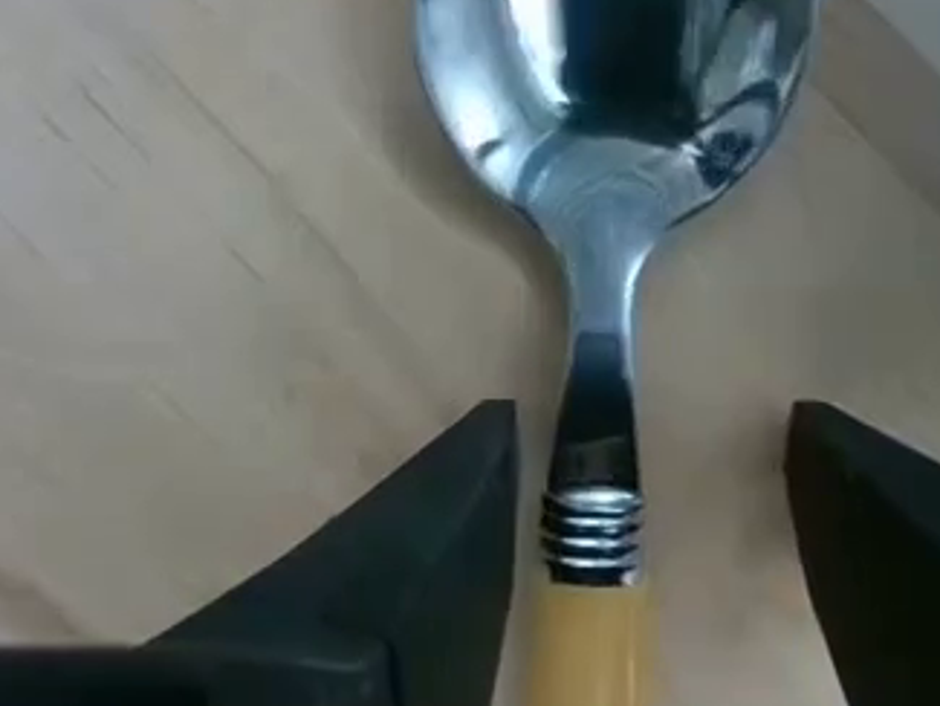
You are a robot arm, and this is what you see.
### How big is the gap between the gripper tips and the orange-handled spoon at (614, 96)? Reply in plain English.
Straight-line range from the fingertips to the orange-handled spoon at (614, 96): 41 millimeters.

